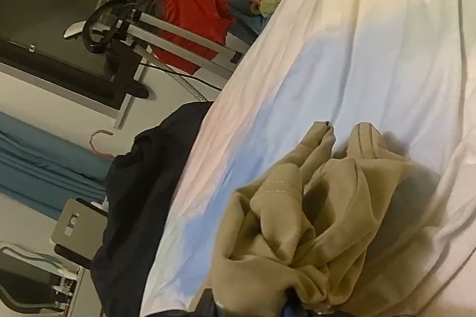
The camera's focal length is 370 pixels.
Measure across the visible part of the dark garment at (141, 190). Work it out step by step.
True size: about 40.0 cm
Edge pixels: (102, 306), (166, 118)
Apparent size = sqrt((166 - 102)^2 + (306 - 118)^2) = 199 px
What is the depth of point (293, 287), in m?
0.117
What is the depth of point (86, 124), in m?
1.832
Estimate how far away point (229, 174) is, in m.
0.476
